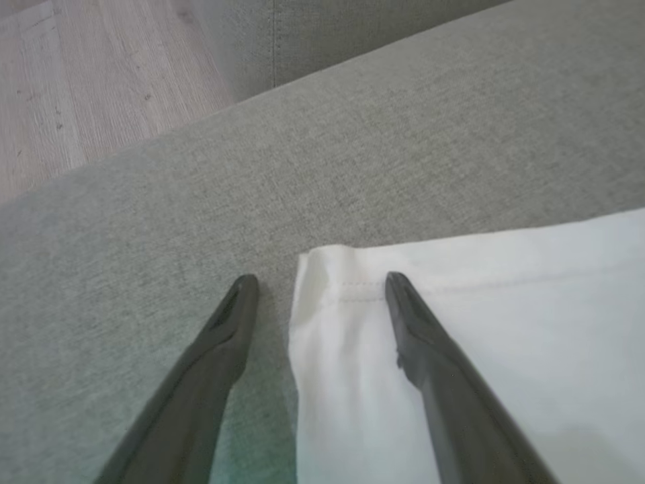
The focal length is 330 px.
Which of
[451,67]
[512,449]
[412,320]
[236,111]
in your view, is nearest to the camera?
[512,449]

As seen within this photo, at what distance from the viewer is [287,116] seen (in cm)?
16.7

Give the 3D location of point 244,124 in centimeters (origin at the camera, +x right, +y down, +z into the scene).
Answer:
(-4.0, -6.0, 17.0)

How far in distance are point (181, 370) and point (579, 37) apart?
195 mm

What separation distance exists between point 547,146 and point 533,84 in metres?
0.029

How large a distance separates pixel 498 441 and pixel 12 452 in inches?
5.17

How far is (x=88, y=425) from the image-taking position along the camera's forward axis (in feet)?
0.290

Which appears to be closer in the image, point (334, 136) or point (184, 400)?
point (184, 400)

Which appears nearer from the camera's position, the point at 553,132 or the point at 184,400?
the point at 184,400

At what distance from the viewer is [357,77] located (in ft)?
0.464

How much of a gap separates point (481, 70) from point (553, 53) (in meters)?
0.033

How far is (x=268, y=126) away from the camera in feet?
0.547

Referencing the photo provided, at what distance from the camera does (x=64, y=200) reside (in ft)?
0.511

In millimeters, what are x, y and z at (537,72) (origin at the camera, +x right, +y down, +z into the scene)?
(85, -67, 129)

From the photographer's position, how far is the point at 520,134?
11.9 cm

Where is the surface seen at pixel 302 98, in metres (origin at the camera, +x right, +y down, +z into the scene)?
(-0.010, -0.072, 0.168)

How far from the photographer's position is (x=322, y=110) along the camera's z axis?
0.157m

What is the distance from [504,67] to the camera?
0.429 ft

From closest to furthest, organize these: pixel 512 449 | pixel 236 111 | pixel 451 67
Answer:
pixel 512 449 → pixel 451 67 → pixel 236 111

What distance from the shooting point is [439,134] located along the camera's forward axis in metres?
0.120

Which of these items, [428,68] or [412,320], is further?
[428,68]
